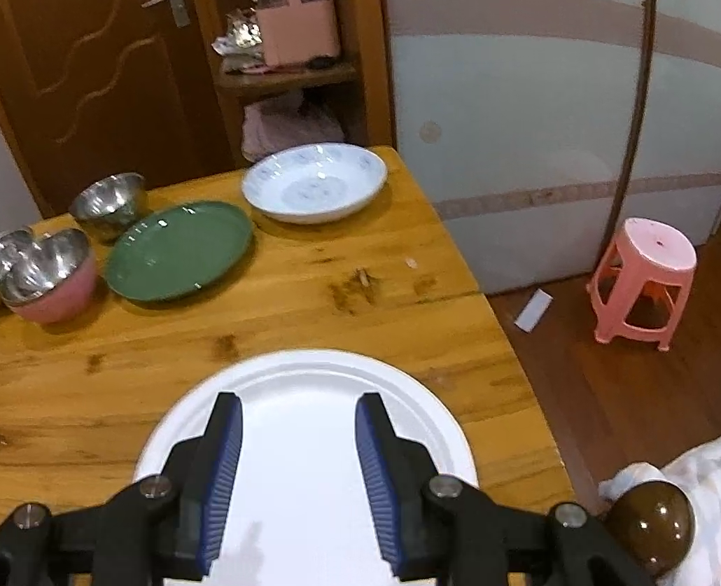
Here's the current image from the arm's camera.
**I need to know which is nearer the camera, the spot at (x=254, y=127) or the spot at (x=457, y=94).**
The spot at (x=457, y=94)

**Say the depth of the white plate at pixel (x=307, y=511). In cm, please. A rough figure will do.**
Approximately 26 centimeters

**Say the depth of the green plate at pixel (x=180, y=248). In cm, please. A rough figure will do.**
Approximately 46 centimeters

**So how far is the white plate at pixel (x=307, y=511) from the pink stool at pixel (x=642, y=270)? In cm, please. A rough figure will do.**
Approximately 110 centimeters

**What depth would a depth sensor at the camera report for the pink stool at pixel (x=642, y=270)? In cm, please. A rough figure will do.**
Approximately 98 centimeters

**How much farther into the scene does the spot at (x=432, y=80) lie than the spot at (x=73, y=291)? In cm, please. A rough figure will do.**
Approximately 46 centimeters

